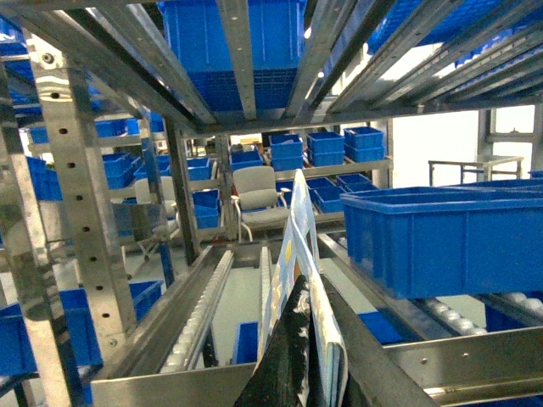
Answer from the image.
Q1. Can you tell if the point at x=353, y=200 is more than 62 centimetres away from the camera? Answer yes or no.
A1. Yes

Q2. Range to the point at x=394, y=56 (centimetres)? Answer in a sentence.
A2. Measured from the camera, the point at x=394, y=56 is 72 centimetres away.

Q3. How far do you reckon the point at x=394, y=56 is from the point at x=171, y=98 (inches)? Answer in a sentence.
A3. A straight line from the point at x=394, y=56 to the point at x=171, y=98 would be 21 inches long.

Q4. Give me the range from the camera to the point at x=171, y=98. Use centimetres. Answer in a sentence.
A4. The point at x=171, y=98 is at a depth of 87 centimetres.

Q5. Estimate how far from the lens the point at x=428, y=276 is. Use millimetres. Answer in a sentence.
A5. From where the picture was taken, the point at x=428, y=276 is about 619 millimetres away.

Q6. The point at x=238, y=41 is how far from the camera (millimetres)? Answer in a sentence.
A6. In camera coordinates, the point at x=238, y=41 has a depth of 576 millimetres.

